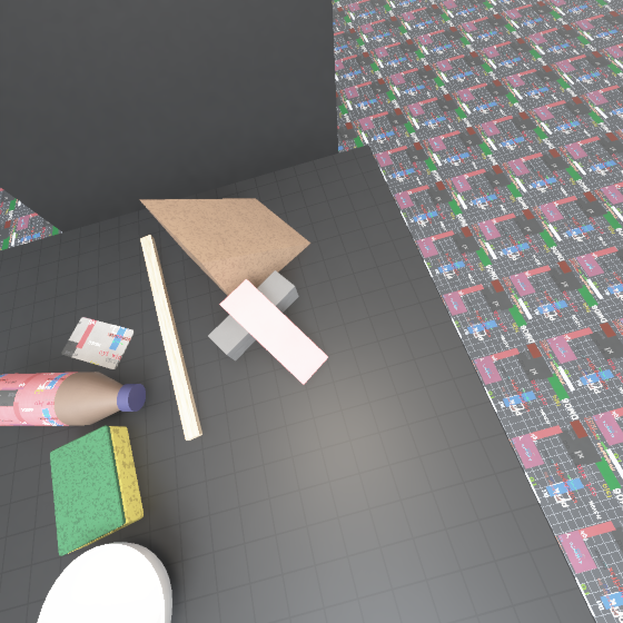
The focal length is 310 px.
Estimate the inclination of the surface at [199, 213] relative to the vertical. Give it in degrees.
50 degrees.
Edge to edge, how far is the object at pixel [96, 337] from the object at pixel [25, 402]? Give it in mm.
19 millimeters.
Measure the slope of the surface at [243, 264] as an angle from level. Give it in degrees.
90 degrees.
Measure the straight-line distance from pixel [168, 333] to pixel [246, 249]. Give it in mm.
150 millimeters.
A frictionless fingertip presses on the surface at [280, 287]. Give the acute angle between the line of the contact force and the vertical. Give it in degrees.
0 degrees.
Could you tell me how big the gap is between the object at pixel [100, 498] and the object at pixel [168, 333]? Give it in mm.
64 millimeters.
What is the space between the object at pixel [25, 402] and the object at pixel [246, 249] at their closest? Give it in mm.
139 millimeters.
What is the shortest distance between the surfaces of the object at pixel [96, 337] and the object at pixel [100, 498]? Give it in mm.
75 millimeters.
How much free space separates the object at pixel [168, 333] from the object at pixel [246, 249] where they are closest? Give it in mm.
41 millimeters.
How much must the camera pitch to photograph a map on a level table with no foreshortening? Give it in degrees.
23 degrees.
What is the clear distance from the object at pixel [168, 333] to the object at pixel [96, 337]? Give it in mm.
39 millimeters.
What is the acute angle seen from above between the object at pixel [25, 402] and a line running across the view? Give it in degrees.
0 degrees.
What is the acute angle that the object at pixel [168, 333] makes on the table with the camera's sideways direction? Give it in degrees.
67 degrees.
